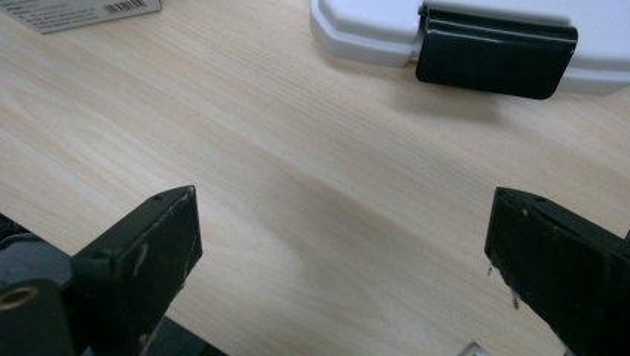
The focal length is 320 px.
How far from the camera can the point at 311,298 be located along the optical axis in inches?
6.91

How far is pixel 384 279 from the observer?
17.4cm

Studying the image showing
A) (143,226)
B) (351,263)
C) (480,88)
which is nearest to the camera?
(143,226)

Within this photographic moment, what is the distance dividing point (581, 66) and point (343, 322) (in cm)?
17.4

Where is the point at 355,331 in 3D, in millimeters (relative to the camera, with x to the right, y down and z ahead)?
(22, 83, 173)

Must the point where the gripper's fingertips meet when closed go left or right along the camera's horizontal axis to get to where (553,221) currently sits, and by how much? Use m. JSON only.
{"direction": "right", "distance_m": 0.044}

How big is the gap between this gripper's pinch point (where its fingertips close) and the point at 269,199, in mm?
76

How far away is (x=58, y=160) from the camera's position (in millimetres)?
188

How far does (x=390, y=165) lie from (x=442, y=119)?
3.8 centimetres

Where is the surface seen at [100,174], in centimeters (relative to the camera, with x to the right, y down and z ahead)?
(-12.4, -0.2, 18.6)

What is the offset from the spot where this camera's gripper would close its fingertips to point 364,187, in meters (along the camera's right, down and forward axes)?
(0.019, -0.001, 0.065)

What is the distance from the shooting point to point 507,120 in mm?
175

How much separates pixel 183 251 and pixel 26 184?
17.2cm

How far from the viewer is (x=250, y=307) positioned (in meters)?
0.177

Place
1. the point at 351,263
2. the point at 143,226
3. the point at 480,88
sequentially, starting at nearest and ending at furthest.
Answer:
the point at 143,226, the point at 480,88, the point at 351,263

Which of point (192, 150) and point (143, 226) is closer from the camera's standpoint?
point (143, 226)

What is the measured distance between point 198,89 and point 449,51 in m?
0.135

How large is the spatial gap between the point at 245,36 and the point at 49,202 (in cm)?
14.9

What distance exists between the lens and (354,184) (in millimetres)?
178

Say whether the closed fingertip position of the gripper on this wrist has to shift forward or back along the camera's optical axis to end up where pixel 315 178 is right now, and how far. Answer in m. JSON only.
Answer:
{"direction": "forward", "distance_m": 0.067}

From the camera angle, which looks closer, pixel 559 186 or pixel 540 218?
pixel 540 218

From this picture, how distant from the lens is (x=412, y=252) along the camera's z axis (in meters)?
0.174

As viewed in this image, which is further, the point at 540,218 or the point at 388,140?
the point at 388,140

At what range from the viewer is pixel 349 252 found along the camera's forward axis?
0.176m

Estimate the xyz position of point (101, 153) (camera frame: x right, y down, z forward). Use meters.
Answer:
(-0.124, -0.014, 0.187)

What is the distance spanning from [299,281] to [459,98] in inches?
5.26

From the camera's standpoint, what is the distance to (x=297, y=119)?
0.182 m
